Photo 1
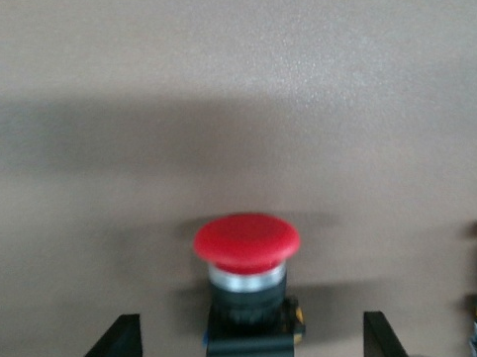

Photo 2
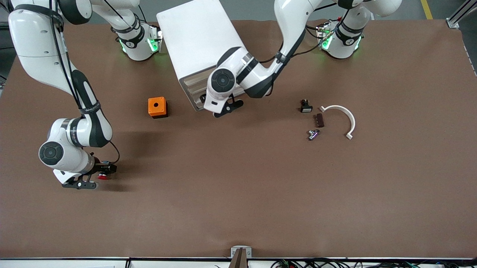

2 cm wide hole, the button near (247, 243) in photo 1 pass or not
no

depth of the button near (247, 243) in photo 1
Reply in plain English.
13.3 cm from the camera.

